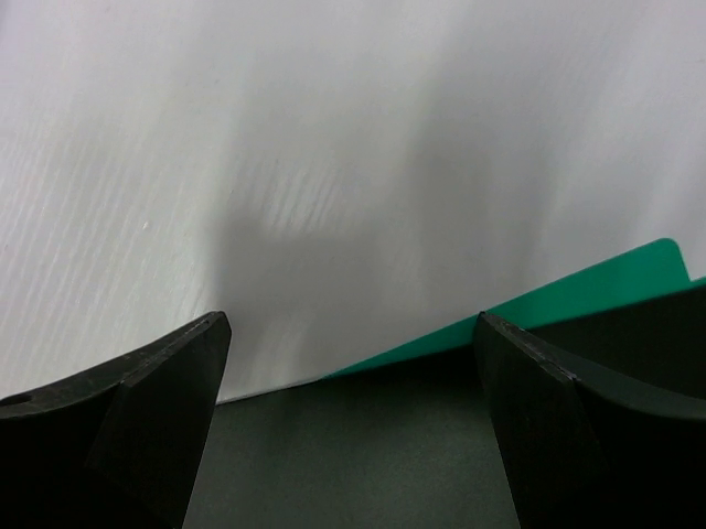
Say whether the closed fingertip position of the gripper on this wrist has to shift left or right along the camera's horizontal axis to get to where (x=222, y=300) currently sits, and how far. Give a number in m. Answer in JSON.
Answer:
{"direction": "left", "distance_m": 0.044}

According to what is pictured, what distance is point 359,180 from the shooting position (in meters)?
0.145

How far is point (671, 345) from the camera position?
0.151 m

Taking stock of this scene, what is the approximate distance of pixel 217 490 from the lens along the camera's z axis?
159mm

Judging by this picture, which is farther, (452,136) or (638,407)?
(452,136)

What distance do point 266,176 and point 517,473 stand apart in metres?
0.114

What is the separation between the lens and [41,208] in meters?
0.147

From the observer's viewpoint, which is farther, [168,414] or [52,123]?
[52,123]

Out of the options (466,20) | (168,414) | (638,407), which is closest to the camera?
(638,407)

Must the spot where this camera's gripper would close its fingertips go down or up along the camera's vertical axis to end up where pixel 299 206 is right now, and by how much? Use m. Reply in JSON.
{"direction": "up", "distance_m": 0.040}

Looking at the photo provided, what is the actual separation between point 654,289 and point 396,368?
9.3 centimetres

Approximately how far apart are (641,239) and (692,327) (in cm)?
3.7

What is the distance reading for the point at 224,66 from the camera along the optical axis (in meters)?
0.140

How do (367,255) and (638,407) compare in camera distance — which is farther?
(367,255)

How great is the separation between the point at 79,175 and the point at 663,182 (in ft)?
0.643

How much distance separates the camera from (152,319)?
15.2cm

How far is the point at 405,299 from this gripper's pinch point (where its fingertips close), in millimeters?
21

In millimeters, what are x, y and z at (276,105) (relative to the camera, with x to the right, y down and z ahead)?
(-24, -51, 142)

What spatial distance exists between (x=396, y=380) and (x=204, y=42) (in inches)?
5.12

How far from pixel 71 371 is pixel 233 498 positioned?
0.075 m

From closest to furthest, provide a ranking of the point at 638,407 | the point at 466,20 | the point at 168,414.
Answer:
the point at 638,407 < the point at 168,414 < the point at 466,20

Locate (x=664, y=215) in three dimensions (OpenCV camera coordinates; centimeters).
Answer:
(10.7, -1.6, 14.6)

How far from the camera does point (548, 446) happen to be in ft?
0.301

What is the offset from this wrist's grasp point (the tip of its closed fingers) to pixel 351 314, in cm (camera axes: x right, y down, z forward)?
(0.1, -0.3, 0.2)

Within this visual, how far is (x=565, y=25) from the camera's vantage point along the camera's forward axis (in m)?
0.137

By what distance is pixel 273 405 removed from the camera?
15.4cm

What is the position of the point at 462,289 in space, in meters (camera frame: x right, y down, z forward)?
(0.039, 0.009, 0.150)
